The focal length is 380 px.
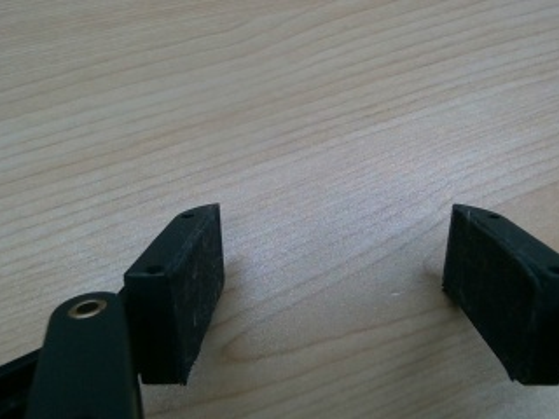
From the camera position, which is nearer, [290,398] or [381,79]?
[290,398]

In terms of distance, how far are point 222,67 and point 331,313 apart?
10.8 cm

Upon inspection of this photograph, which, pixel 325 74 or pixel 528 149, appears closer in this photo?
pixel 528 149

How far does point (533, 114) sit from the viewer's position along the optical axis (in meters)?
0.137

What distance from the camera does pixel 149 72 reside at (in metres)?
0.156

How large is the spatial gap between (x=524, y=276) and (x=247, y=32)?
14.7 cm

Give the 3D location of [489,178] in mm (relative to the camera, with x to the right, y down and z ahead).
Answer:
(71, -10, 124)

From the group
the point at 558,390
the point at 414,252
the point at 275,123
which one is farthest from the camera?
the point at 275,123

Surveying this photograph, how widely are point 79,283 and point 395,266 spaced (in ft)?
0.304

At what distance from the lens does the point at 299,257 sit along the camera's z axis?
0.113m

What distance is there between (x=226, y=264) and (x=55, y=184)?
6.7 cm

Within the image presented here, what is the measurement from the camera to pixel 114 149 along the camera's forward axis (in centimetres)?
13.7

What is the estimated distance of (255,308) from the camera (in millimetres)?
106

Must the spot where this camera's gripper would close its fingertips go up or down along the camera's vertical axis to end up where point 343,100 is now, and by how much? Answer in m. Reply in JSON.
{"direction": "up", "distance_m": 0.049}

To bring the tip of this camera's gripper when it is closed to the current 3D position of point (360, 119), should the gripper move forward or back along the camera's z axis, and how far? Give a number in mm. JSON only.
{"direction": "forward", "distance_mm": 26}

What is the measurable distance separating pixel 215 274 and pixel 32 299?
0.197 ft

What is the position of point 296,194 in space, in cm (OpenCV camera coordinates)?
(0.6, -0.5, 12.4)

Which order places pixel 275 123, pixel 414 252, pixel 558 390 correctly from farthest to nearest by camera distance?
pixel 275 123
pixel 414 252
pixel 558 390

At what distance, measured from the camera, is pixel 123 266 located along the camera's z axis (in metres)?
0.115

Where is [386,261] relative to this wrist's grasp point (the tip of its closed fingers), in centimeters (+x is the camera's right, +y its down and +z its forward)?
(1.7, 0.8, -0.2)

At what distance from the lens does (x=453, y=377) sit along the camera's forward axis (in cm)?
9.4

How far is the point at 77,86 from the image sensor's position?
154 mm

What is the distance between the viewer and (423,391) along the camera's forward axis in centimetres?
9.3

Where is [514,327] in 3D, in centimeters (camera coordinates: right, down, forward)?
(4.4, 2.2, 6.8)

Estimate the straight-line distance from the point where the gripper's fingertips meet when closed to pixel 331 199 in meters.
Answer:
0.015

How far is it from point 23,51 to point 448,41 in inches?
7.15

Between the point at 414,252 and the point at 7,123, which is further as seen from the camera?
the point at 7,123
